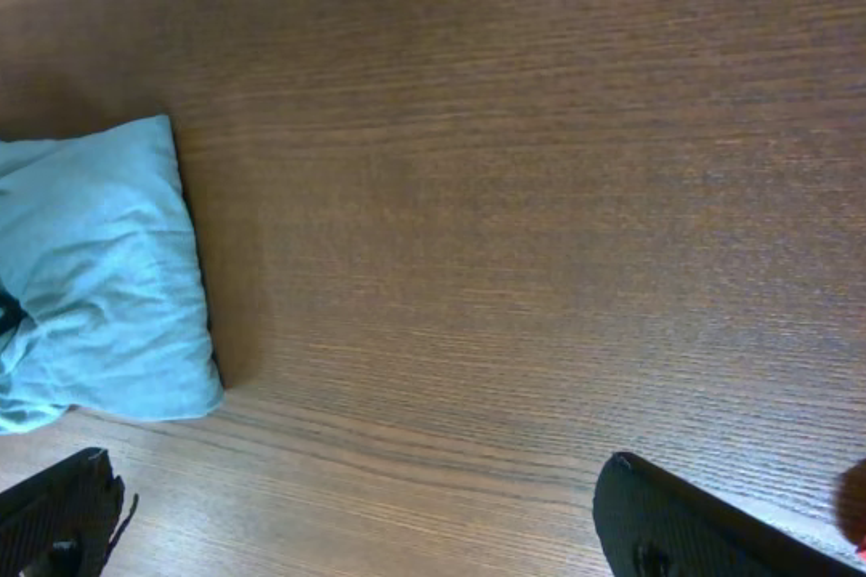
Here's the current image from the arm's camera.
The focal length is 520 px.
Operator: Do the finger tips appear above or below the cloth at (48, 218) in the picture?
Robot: Below.
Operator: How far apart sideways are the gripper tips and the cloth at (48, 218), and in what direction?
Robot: Left 17.3 cm.
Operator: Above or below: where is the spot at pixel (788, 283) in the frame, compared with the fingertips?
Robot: Above.
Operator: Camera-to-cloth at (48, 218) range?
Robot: Approximately 28.9 cm.
